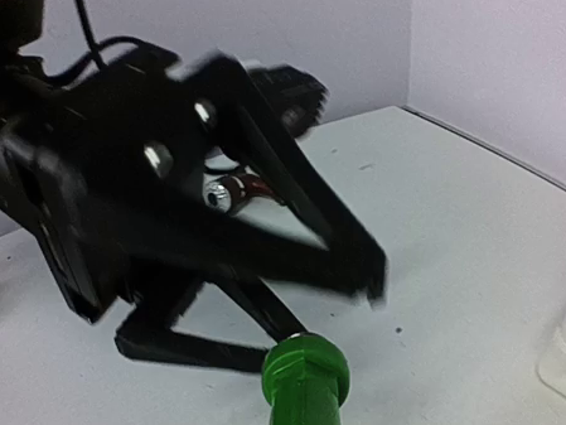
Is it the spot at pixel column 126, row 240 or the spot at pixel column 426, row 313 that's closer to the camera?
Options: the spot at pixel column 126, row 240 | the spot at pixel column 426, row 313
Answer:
the spot at pixel column 126, row 240
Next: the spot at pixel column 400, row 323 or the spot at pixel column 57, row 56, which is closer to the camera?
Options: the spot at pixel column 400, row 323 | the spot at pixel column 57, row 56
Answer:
the spot at pixel column 400, row 323
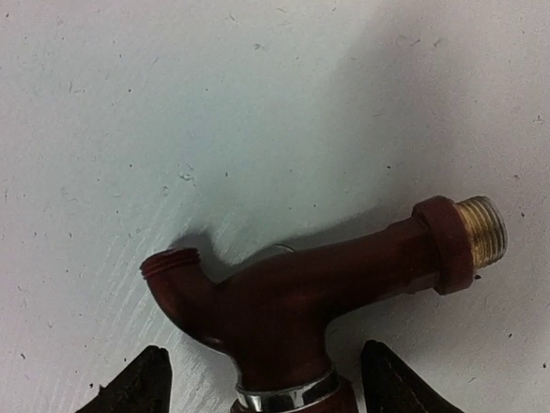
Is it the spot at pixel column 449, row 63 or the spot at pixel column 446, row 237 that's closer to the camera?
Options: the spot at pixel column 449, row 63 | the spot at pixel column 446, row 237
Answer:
the spot at pixel column 446, row 237
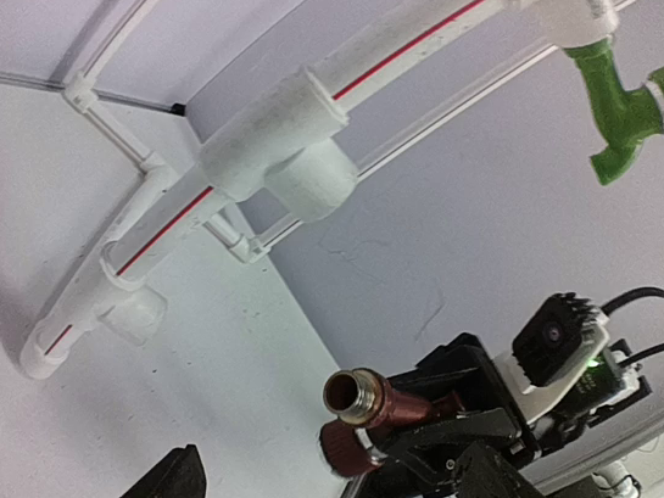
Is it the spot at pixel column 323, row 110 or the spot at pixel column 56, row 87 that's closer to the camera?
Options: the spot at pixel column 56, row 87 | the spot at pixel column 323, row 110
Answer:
the spot at pixel column 323, row 110
